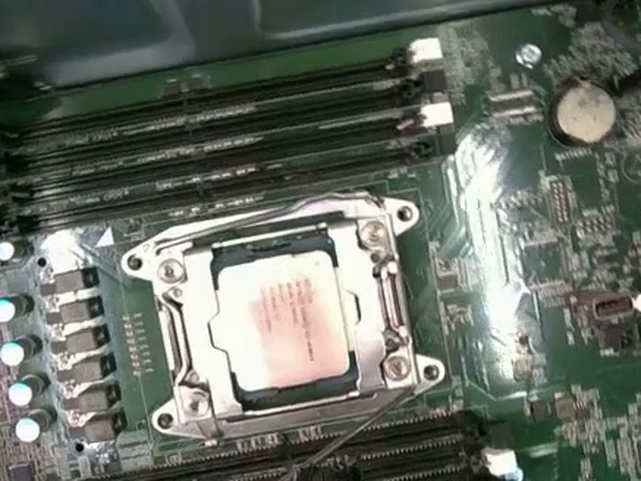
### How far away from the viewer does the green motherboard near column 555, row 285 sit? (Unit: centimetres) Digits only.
21.0

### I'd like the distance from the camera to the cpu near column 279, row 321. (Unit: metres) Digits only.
0.195

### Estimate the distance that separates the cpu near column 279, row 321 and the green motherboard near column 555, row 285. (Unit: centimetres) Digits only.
9.9

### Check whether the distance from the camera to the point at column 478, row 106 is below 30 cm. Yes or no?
Yes.

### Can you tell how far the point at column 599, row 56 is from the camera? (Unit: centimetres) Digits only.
21.1

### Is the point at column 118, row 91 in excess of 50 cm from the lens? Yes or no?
No.

